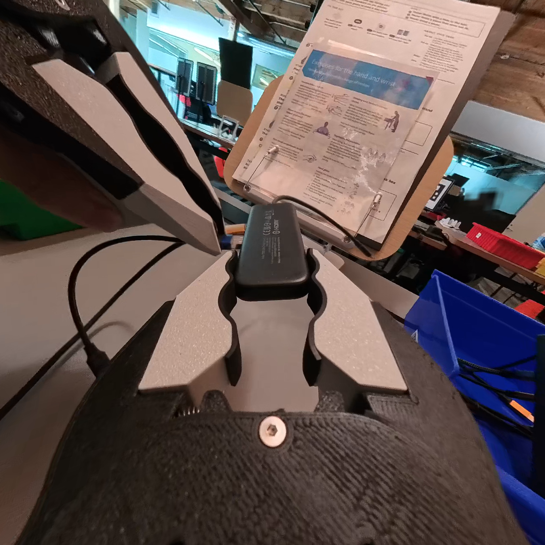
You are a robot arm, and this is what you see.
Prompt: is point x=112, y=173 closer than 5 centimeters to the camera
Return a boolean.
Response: False

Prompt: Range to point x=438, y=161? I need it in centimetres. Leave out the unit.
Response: 34.9

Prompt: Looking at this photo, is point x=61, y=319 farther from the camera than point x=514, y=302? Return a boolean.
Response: False

